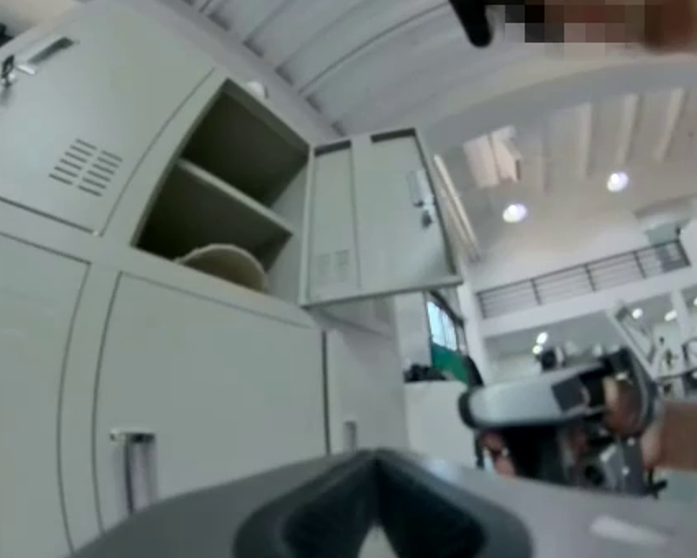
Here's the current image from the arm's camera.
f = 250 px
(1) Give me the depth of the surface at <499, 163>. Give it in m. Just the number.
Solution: 4.179
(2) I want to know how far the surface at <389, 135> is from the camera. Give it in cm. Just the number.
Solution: 54.8
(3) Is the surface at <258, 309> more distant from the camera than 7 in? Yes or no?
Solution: Yes.
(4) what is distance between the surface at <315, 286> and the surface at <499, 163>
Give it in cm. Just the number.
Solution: 525.9
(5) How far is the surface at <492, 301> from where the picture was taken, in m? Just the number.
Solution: 5.817
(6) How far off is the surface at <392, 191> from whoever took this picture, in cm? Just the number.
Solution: 47.2
